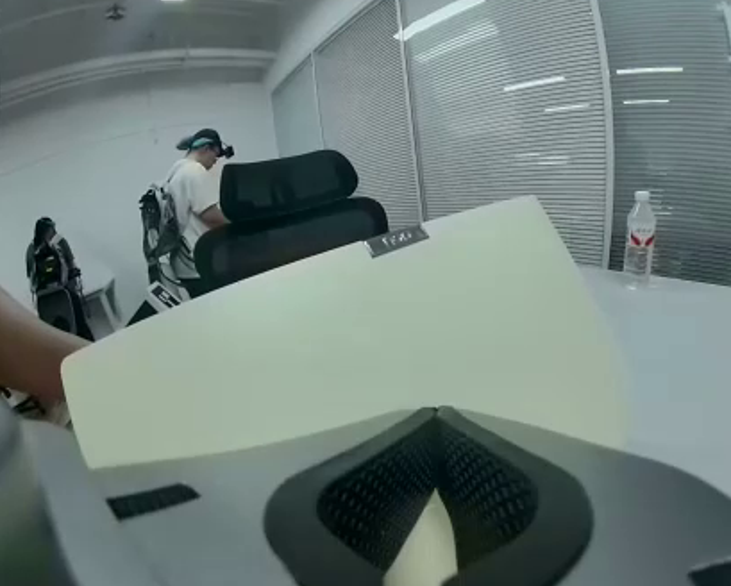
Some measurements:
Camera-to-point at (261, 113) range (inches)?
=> Roughly 110.3 inches.
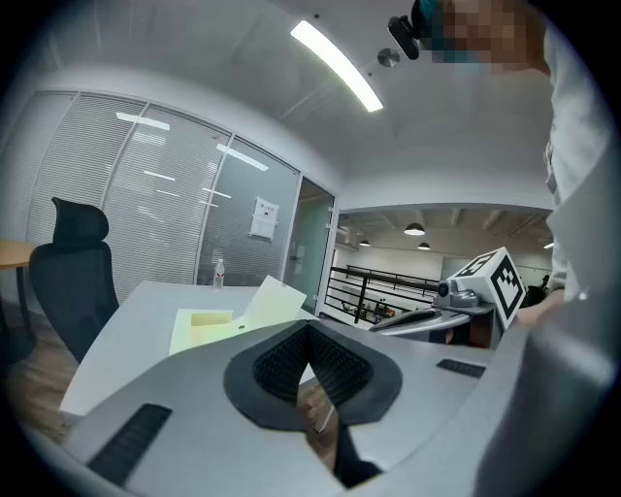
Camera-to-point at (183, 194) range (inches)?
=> Roughly 44.0 inches.
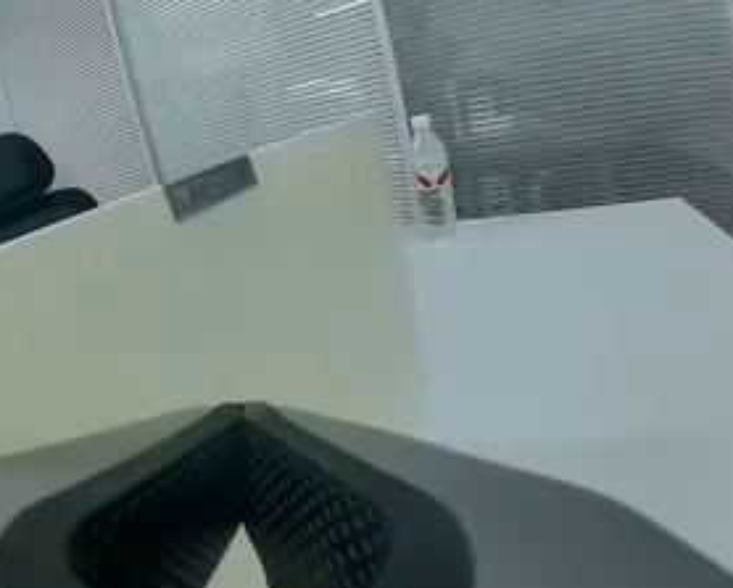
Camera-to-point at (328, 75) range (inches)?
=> Roughly 45.7 inches.
